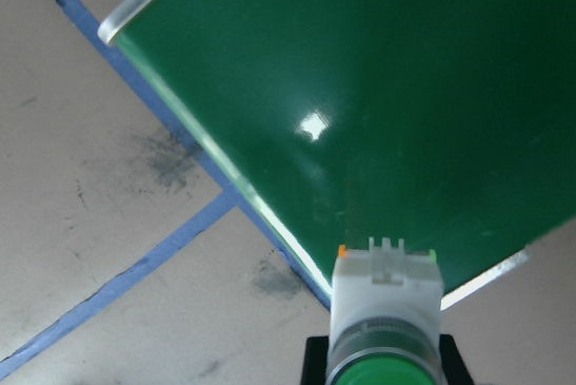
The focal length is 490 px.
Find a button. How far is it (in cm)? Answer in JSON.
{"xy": [384, 359], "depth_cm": 10.5}
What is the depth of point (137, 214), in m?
0.269
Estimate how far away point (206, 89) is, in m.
0.172
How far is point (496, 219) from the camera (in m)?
0.181
